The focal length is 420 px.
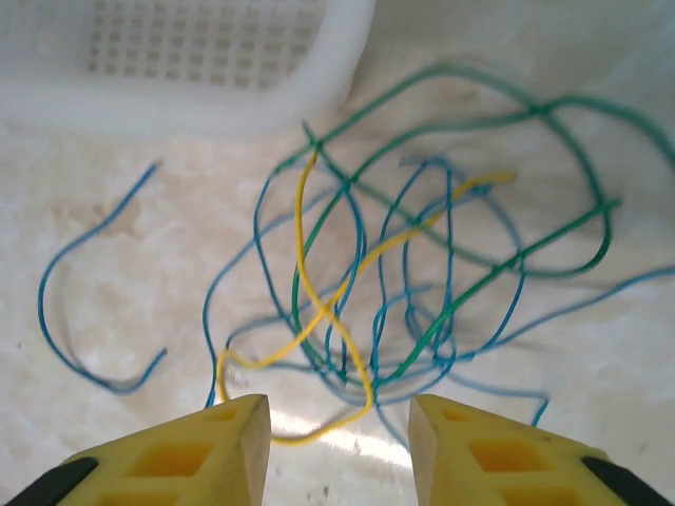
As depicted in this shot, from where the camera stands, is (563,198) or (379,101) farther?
(379,101)

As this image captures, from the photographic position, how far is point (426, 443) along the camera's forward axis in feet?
0.255

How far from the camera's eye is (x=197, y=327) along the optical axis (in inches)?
9.74

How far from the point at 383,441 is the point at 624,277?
0.138 metres

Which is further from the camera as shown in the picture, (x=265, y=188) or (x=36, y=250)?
(x=36, y=250)

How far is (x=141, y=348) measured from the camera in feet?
0.852

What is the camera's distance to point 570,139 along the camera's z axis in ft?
0.611

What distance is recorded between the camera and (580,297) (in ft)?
0.611

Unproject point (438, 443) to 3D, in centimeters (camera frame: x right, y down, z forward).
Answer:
(1.7, 3.1, 7.0)

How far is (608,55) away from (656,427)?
164 millimetres

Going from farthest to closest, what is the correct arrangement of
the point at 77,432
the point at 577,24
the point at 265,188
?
the point at 77,432
the point at 265,188
the point at 577,24

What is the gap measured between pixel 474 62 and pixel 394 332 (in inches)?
5.42

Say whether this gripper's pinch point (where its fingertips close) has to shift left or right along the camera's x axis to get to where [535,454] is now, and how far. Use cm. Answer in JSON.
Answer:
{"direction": "right", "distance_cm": 3.1}

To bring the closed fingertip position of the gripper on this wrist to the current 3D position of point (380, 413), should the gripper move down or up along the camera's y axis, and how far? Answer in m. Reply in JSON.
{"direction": "down", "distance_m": 0.046}

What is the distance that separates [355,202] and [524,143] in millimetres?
85

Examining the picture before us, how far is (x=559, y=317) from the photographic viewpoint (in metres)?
0.189

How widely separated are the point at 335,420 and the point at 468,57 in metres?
0.196

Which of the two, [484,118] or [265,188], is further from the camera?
[265,188]

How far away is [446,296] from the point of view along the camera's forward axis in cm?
20.3

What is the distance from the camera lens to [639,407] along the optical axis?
0.180 metres

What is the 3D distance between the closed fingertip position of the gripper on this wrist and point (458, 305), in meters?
0.119

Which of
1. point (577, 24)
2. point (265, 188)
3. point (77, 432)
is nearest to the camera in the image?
point (577, 24)

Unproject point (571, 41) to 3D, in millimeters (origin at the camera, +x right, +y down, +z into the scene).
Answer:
(106, -98, 186)

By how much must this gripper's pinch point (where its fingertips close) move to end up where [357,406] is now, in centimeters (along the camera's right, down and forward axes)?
(1.0, 4.3, 12.5)

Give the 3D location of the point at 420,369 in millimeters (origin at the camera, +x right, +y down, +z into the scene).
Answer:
(41, 56, 208)

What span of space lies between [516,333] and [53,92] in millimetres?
210

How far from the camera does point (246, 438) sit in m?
0.073
